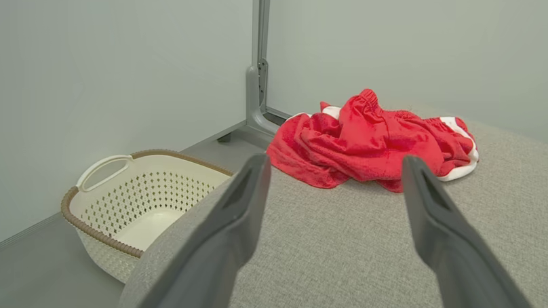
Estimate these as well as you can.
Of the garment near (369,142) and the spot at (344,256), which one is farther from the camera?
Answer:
garment near (369,142)
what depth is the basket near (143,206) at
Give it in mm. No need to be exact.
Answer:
770
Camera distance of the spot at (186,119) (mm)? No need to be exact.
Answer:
846
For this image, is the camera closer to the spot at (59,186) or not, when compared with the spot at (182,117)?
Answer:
yes
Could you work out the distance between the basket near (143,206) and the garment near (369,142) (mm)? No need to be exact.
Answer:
594
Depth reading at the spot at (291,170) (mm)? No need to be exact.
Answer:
354
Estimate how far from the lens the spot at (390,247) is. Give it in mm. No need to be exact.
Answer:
266
